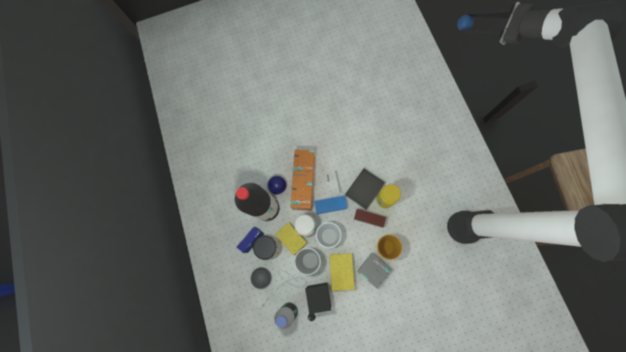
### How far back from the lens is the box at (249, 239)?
104 cm

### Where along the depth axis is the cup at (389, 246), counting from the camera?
107 cm

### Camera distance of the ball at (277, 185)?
108 cm

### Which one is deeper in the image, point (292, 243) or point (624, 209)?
Point (292, 243)

